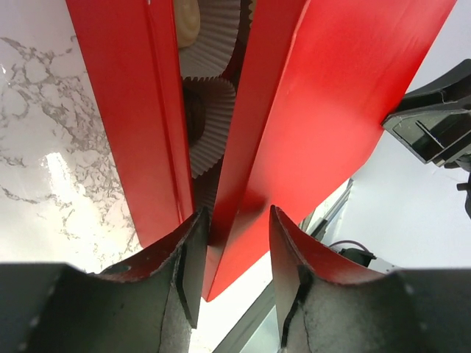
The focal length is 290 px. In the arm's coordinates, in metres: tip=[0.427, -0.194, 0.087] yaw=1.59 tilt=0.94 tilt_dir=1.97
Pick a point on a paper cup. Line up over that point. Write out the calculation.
Paper cup: pixel (204, 59)
Going straight down, the gripper lands at: (236, 213)
Error right in the image ~ 0.037 m (measured parallel to the ground, though from here the point appears left of the landing spot)
Error up in the image ~ 0.063 m
Image right, in the arm's axes = (cos(yaw), sin(yaw)) = (cos(1.59), sin(1.59)) = (-0.019, 1.000)
Image up, in the arm's axes = (-sin(yaw), cos(yaw)) = (-1.000, -0.019)
Move = error right * image right + error up * image up = 0.037 * (-0.019, 1.000) + 0.063 * (-1.000, -0.019) = (-0.064, 0.036) m
New position = tip + move = (0.427, -0.194) + (-0.064, 0.036) = (0.363, -0.158) m
Distance to move = sqrt((-0.064)**2 + 0.036**2) = 0.073 m
Lined up before the move (within 0.02 m)? 0.073 >= 0.02, so no
